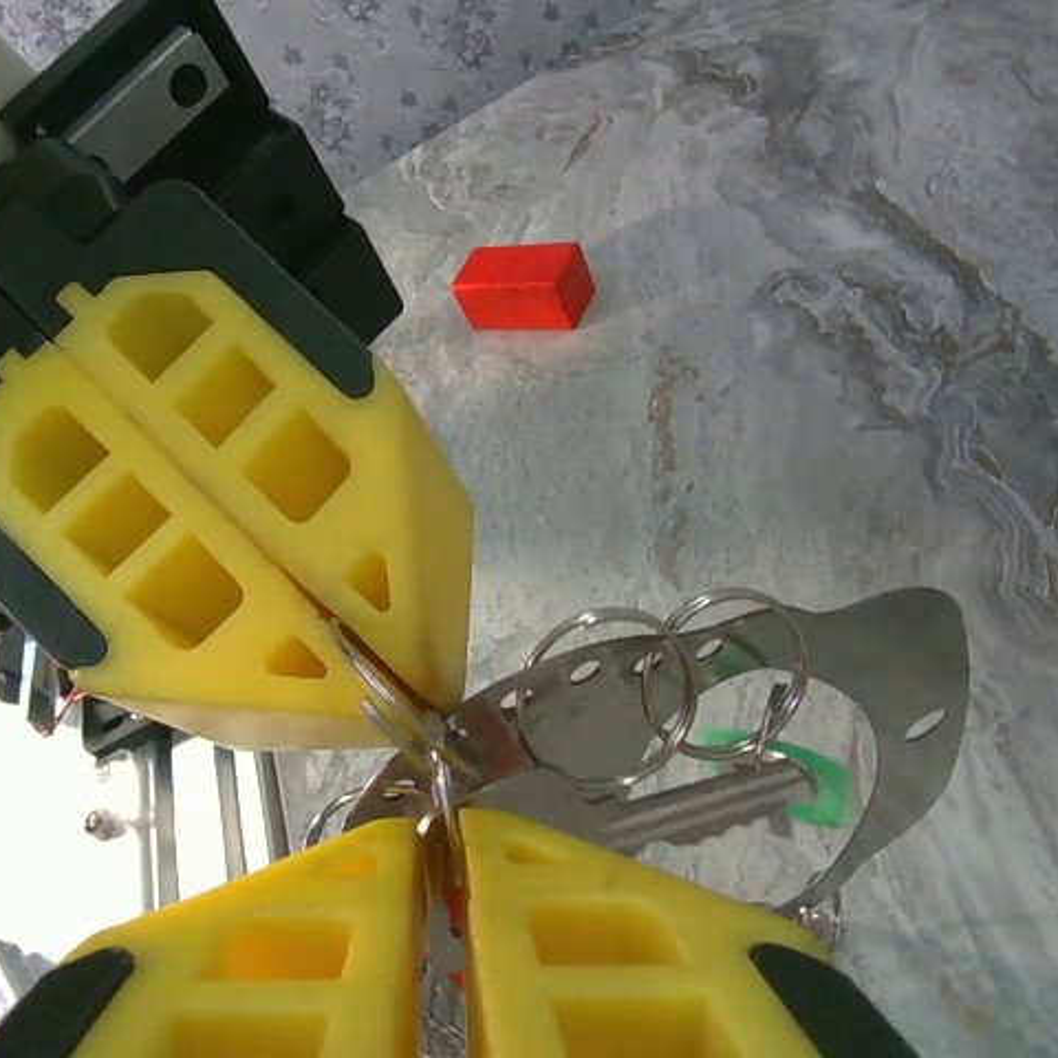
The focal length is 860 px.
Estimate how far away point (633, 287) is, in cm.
41.0
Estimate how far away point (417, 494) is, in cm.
10.2
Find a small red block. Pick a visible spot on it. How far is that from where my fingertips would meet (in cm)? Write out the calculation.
Where the fingertips would meet: pixel (442, 855), depth ≈ 9.3 cm
Small red block: pixel (510, 287), depth ≈ 40.3 cm
Forward = object depth − fingertip depth = 40.3 − 9.3 = 31.0 cm
Right of the fingertips ≈ 3.5 cm
Down from the fingertips ≈ -14.9 cm
Distance = √(forward² + right² + down²) = √(31.0² + 3.5² + (-14.9)²) = 34.6 cm
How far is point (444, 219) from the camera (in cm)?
52.0
